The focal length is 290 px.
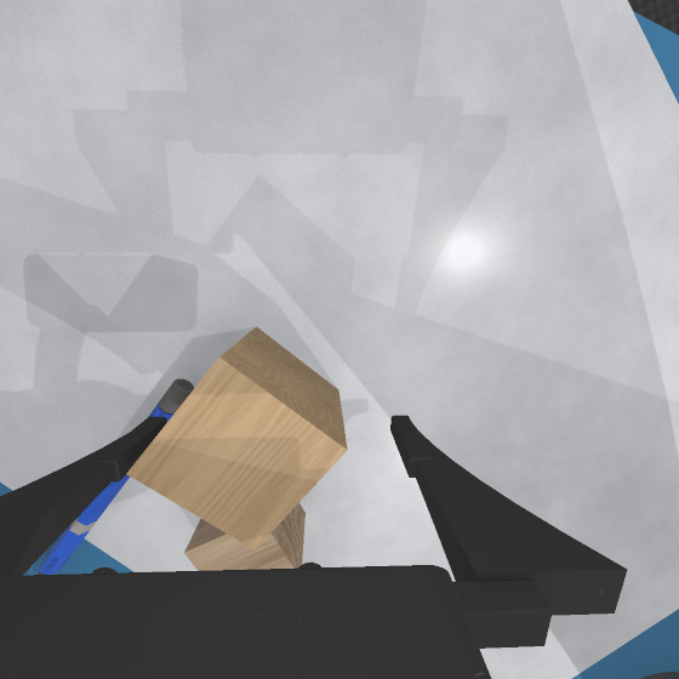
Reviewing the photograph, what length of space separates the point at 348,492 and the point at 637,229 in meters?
0.20

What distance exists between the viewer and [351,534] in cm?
16.8

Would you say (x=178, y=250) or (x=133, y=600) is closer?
(x=133, y=600)

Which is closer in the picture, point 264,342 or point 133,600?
point 133,600

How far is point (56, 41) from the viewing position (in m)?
0.11

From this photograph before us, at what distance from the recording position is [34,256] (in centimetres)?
12.5

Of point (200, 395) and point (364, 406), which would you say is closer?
point (200, 395)

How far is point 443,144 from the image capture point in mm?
125

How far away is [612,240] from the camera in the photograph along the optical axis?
0.14 meters

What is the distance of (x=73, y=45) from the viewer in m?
0.11

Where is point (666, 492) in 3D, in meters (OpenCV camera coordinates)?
(0.197, 0.093, 0.175)

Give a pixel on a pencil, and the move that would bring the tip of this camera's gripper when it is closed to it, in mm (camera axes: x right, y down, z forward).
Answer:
(104, 498), offset (-91, 43, 20)

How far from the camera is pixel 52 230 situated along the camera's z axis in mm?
124

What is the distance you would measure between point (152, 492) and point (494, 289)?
0.20 meters

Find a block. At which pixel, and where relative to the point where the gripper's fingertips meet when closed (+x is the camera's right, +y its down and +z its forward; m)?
(247, 440), offset (-0.005, -0.003, -0.029)

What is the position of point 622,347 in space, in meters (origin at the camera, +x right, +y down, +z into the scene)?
(0.148, 0.004, 0.152)

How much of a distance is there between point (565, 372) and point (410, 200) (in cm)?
12.1

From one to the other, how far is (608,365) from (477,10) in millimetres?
173

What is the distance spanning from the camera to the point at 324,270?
134 millimetres
